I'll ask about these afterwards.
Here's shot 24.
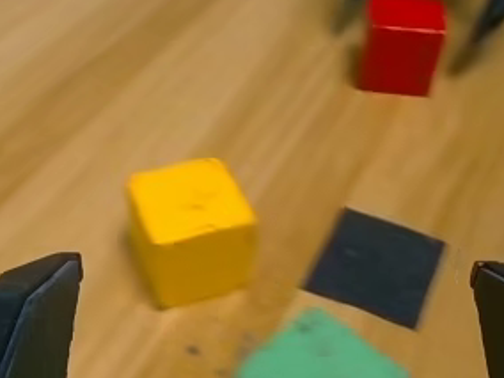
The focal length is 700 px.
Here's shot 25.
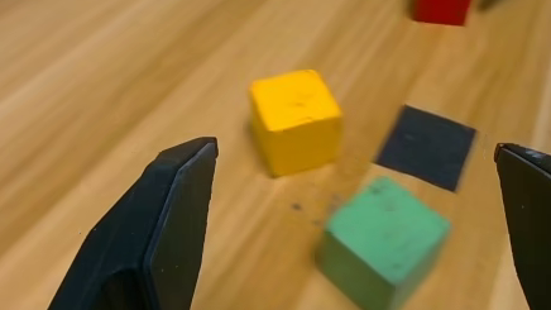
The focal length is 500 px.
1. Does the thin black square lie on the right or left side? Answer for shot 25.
Right.
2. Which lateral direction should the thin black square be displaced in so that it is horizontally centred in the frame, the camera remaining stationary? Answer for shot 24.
Left.
